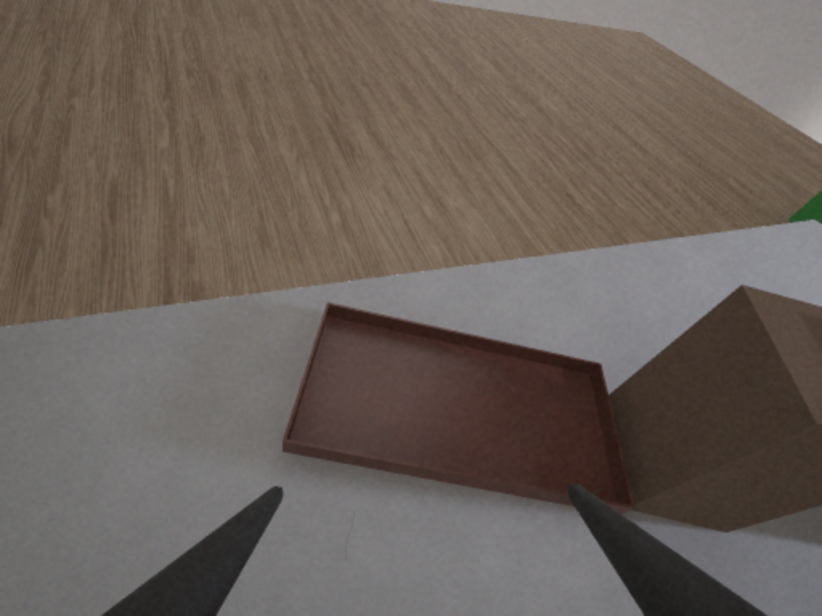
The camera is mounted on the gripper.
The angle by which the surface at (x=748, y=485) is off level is 90 deg.
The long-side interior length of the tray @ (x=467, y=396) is 21.8 cm.
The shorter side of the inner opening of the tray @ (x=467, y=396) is 10.6 cm.
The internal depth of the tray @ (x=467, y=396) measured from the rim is 1.4 cm.
